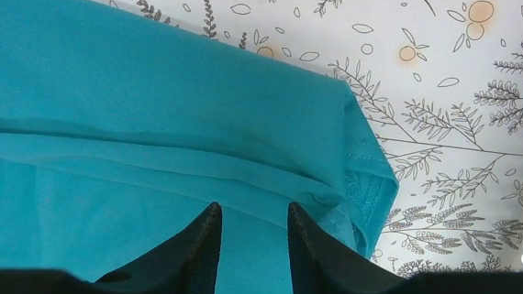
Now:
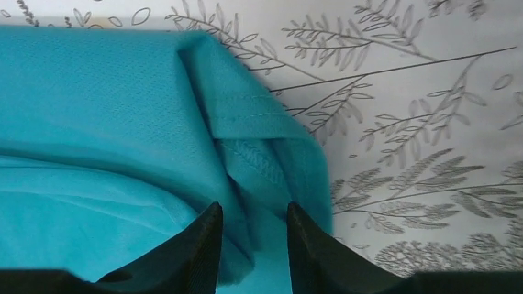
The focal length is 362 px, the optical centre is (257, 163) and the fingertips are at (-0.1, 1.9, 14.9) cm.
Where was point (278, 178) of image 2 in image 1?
[365, 198]
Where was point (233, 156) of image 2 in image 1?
[347, 181]
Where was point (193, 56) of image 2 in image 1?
[349, 109]
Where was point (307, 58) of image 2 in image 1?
[412, 124]
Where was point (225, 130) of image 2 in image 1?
[351, 163]
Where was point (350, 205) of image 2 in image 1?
[397, 228]
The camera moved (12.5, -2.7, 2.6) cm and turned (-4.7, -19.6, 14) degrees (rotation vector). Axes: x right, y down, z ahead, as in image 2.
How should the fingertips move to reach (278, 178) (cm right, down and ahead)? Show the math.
In image 1: (365, 198)
Lens distortion: small
With the camera's turn undone = (365, 198) rotated by (4.7, 19.6, -14) degrees = (523, 123)
Shift in x = 523 - 278 = 245 px
Pixels from centre = 523 - 257 = 266 px
Depth = (focal length · move right - pixels from centre · move ahead) / shift = (362 · 12.5 - 266 · 2.6) / 245 = (4525 - 691.6) / 245 = 3833.4 / 245 = 15.6 cm
Right of the camera = (x - centre x) · depth / focal length = (278 - 257) · 15.6 / 362 = 0.9 cm
Down from the camera = (y - centre y) · depth / focal length = (178 - 163) · 15.6 / 362 = 0.6 cm
From the fingertips = (right, down, depth) - fingertips = (0.9, 0.6, 15.6) - (-0.1, 1.9, 14.9) = (1.0, -1.3, 0.7) cm
Between the fingers? maybe
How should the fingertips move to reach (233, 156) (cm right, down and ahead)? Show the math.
In image 1: (347, 181)
Lens distortion: small
With the camera's turn undone = (347, 181) rotated by (4.7, 19.6, -14) degrees = (494, 109)
Shift in x = 494 - 233 = 261 px
Pixels from centre = 494 - 257 = 237 px
Depth = (focal length · move right - pixels from centre · move ahead) / shift = (362 · 12.5 - 237 · 2.6) / 261 = (4525 - 616.2) / 261 = 3908.8 / 261 = 15.0 cm
Right of the camera = (x - centre x) · depth / focal length = (233 - 257) · 15.0 / 362 = -1.0 cm
Down from the camera = (y - centre y) · depth / focal length = (156 - 163) · 15.0 / 362 = -0.3 cm
From the fingertips = (right, down, depth) - fingertips = (-1.0, -0.3, 15.0) - (-0.1, 1.9, 14.9) = (-0.9, -2.2, 0.1) cm
Between the fingers? no
